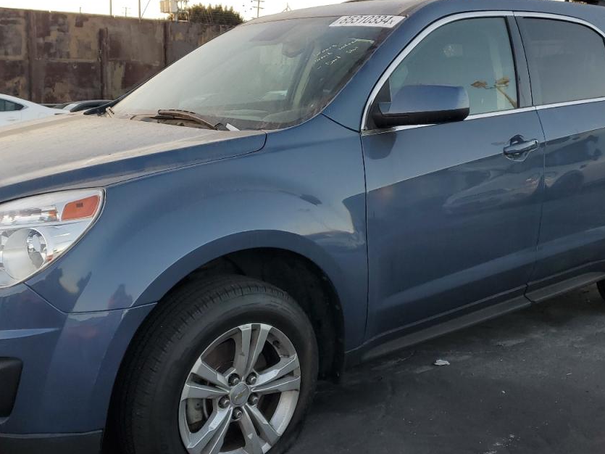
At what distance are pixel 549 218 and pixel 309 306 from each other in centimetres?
144

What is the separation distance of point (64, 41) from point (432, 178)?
20.1 meters

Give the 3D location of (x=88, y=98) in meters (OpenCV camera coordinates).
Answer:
(-6.11, -3.68, 22.03)

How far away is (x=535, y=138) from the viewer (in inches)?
147

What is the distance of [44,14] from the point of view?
20926mm

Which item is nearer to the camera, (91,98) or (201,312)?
(201,312)

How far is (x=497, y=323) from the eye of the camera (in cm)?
475

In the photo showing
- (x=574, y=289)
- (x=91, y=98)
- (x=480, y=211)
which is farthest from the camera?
(x=91, y=98)

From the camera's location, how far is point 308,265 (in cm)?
295

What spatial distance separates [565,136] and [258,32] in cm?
160

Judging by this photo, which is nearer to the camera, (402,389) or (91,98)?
(402,389)

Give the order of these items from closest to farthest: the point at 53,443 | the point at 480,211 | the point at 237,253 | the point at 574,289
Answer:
the point at 53,443, the point at 237,253, the point at 480,211, the point at 574,289

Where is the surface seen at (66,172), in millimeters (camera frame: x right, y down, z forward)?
(-765, -177, 2485)

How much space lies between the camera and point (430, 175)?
10.6 feet

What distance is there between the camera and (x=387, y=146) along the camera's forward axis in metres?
3.12

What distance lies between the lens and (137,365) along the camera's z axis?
2479mm

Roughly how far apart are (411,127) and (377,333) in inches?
34.0

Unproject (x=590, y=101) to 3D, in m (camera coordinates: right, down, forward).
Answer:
(1.50, -0.65, 4.16)

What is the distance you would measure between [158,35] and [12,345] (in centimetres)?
2249

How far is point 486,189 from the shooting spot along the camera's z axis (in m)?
3.47

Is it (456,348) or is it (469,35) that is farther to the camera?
(456,348)

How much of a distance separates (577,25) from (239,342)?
2.74 metres

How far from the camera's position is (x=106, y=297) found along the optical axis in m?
2.32
